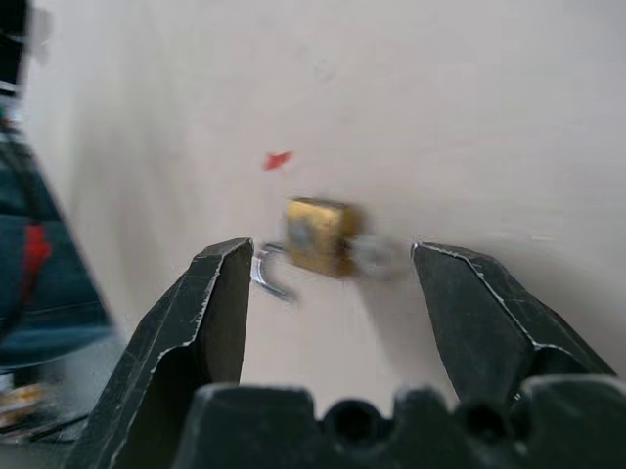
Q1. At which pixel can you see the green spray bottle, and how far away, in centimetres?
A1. I don't see the green spray bottle anywhere in the frame.

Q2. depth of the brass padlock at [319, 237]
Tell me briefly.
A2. The brass padlock at [319, 237] appears at a camera distance of 11.7 centimetres.

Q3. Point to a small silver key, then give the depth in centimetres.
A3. [376, 257], 11.1 centimetres

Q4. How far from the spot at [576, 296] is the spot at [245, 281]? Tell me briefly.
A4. Going straight from the spot at [245, 281] to the spot at [576, 296] covers 7.3 centimetres.

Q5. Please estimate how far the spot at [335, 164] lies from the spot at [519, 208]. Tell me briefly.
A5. Measured point to point, the spot at [335, 164] and the spot at [519, 208] are 5.6 centimetres apart.

